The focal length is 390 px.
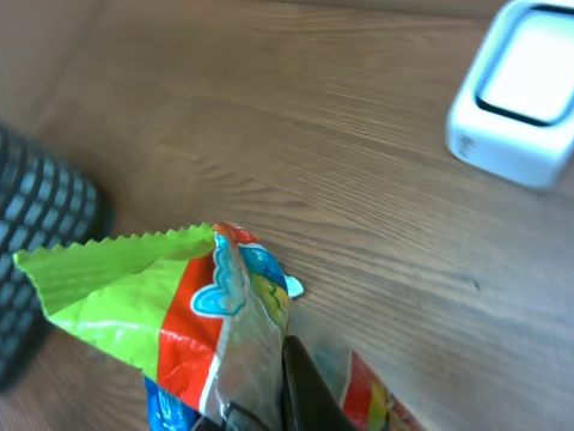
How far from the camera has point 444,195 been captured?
374 mm

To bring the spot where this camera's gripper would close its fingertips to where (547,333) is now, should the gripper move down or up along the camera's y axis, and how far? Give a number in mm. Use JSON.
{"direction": "down", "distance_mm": 57}

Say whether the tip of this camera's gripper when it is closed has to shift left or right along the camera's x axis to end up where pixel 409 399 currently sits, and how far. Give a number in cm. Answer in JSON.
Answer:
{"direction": "right", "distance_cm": 10.7}

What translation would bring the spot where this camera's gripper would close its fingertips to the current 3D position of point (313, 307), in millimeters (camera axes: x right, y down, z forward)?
(30, 58, 298)

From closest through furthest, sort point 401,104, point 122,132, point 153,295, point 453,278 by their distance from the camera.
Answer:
point 153,295
point 453,278
point 401,104
point 122,132

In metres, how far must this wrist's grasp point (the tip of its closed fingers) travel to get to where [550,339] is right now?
0.300

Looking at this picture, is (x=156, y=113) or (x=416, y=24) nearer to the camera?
(x=416, y=24)

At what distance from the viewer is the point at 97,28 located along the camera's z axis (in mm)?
793

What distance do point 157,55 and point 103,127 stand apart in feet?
0.513

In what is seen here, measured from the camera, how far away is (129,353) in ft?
0.224

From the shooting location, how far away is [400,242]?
0.378m

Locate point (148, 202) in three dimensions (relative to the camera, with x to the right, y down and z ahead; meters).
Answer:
(-0.198, -0.018, 0.550)

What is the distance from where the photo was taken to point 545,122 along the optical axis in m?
0.293

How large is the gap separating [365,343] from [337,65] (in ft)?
1.074

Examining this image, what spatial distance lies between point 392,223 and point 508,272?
10.8 centimetres

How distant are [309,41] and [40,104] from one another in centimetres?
61.7

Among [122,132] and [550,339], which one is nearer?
[550,339]

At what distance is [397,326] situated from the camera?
0.354m

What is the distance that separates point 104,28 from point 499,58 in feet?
2.506

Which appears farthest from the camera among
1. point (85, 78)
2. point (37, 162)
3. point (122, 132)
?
point (85, 78)

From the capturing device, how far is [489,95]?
1.037 ft

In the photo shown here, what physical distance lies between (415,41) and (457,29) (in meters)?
0.044

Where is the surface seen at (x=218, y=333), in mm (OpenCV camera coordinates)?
(-13, 22, 70)

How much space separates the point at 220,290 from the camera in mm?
78

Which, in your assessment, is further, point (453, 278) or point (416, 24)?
point (416, 24)

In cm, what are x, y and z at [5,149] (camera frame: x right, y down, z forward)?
(-31.2, -7.3, 41.5)

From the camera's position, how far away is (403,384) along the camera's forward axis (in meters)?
0.336
